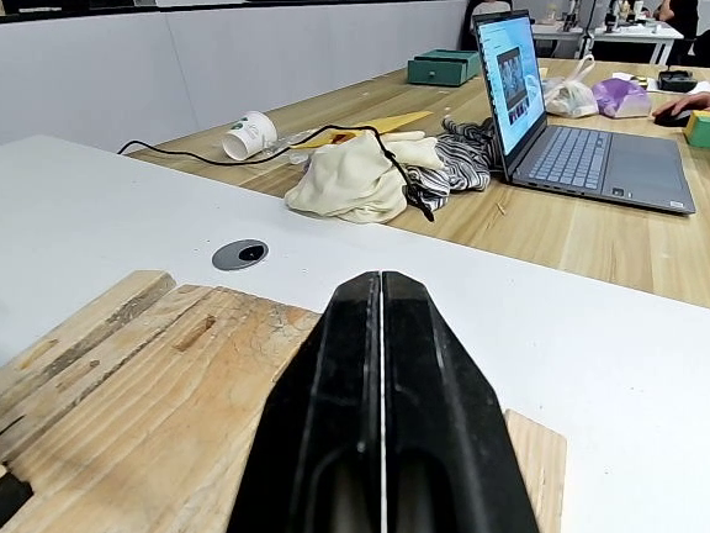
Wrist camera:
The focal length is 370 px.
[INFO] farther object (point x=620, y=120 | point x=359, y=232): point x=620, y=120
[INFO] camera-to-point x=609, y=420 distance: 242 mm
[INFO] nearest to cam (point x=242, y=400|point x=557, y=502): point x=557, y=502
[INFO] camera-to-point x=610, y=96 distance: 850 mm
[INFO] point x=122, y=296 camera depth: 354 mm
